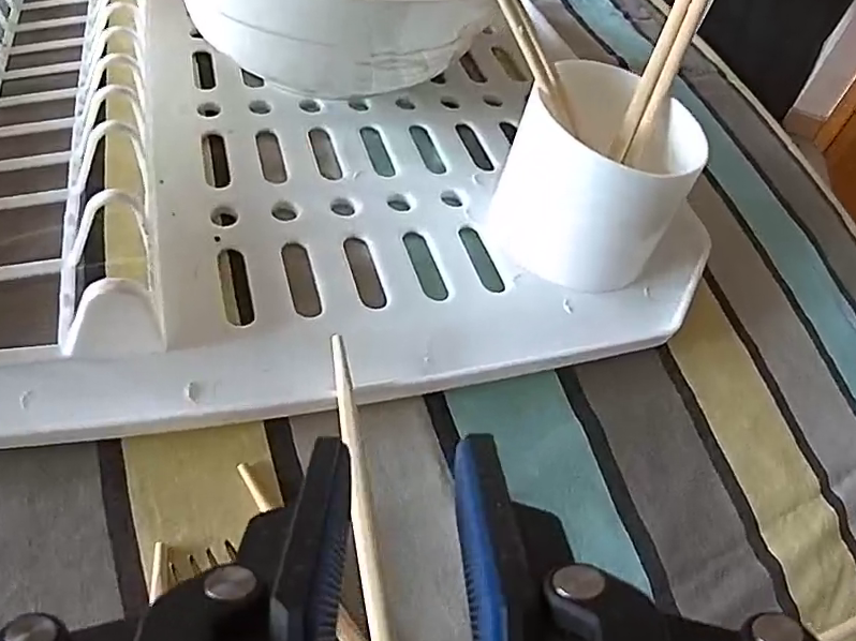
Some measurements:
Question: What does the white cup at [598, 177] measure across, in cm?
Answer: 6.3 cm

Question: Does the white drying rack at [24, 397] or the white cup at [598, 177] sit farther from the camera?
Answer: The white cup

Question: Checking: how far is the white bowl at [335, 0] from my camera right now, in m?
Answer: 0.213 m

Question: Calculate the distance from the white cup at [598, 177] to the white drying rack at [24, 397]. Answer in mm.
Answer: 188 mm

